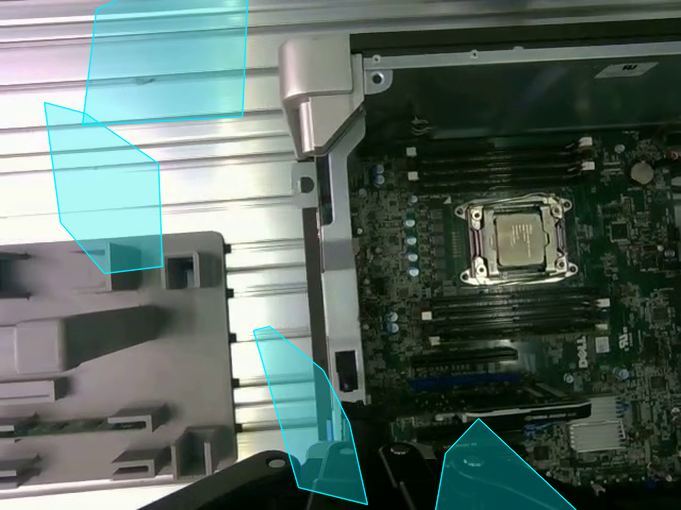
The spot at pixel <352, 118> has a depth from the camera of 22.0 cm.
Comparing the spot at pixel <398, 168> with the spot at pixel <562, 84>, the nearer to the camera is the spot at pixel <562, 84>.
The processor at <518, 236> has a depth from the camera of 35.4 cm.
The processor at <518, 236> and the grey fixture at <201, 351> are 28.8 cm apart.
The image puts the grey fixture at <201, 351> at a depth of 36.5 cm.
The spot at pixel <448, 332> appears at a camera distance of 35.5 cm.
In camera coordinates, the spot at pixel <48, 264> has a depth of 36.4 cm.
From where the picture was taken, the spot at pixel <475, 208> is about 35.9 cm away.
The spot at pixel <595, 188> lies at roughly 36.4 cm from the camera.
